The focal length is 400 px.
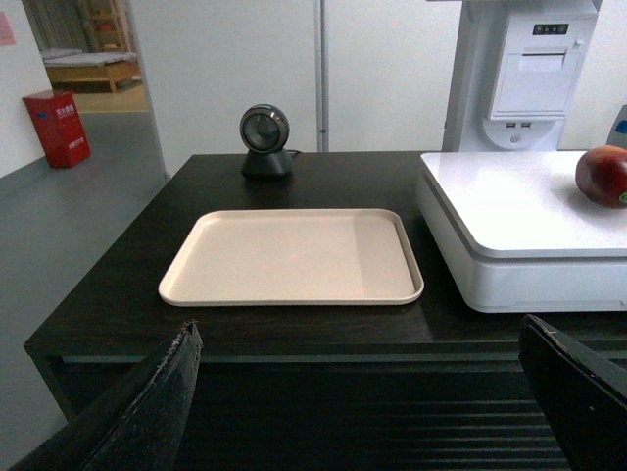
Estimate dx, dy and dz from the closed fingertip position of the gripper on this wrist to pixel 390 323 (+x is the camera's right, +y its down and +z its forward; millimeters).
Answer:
(60, 59, 308)

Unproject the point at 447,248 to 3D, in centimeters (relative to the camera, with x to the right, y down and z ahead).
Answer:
(14.3, 0.5, 45.7)

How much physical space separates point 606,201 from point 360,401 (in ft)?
1.09

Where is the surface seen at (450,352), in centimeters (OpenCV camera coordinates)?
(12.3, 10.6, 38.5)

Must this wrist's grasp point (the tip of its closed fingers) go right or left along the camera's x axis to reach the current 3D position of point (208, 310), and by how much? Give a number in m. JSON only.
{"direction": "left", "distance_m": 0.136}

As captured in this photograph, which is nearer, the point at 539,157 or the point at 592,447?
the point at 592,447

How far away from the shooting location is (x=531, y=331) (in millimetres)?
96

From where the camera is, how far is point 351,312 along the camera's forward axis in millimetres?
425

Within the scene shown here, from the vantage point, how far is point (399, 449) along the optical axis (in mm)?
440

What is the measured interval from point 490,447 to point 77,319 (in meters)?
0.48

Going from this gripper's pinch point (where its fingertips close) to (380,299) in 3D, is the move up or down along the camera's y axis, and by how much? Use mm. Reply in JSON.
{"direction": "down", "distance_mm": 37}

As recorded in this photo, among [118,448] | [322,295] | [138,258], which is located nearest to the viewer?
[118,448]

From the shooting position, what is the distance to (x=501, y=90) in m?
0.59

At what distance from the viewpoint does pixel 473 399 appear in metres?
0.41

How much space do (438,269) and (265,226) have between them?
0.26 m

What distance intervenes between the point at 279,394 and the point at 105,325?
0.650 ft

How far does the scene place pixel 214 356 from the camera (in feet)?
1.29

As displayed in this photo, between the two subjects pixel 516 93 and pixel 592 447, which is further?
pixel 516 93

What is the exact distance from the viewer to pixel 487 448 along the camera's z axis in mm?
442

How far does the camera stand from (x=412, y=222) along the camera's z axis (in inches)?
23.35

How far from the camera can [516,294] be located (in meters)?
0.38

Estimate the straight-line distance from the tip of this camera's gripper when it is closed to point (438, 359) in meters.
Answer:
0.32

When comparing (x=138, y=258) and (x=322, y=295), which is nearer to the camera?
(x=322, y=295)

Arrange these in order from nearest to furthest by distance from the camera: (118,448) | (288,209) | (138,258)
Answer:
(118,448) < (138,258) < (288,209)

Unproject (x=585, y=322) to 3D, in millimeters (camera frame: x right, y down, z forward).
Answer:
(263, 78, 394)

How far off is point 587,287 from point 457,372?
149mm

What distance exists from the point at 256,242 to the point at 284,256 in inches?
2.24
